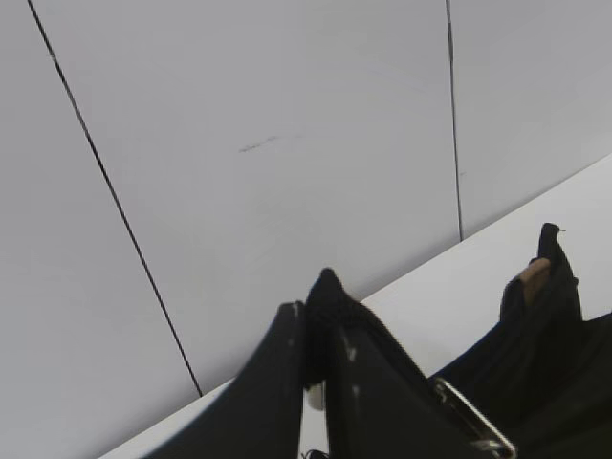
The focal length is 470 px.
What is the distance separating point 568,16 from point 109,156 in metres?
0.62

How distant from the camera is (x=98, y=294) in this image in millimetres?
448

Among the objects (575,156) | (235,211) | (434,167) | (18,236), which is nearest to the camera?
(18,236)

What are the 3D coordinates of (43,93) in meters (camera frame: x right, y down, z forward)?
(-0.208, -0.096, 0.370)

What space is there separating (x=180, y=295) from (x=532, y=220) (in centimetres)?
51.3

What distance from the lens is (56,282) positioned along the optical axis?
42.5 cm

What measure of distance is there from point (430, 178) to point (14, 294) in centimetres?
48.4

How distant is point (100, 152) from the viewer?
0.41 metres

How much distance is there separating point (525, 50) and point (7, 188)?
2.028 feet

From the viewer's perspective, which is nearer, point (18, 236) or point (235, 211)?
point (18, 236)

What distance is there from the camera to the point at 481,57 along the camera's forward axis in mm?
594

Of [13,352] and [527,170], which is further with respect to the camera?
[527,170]

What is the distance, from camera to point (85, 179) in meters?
0.41

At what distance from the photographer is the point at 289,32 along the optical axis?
1.492ft

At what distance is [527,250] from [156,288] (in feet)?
1.57

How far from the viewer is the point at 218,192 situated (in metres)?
0.48

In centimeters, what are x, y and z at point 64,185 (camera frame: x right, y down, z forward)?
(-20.7, -2.7, 40.1)

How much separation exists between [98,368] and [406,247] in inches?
15.91

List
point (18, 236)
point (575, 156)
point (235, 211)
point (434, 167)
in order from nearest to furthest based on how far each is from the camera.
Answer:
point (18, 236), point (235, 211), point (434, 167), point (575, 156)

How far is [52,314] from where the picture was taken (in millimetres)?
432

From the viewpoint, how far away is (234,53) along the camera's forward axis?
43.5 cm

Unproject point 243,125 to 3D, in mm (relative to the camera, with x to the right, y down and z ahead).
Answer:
(-65, -90, 464)
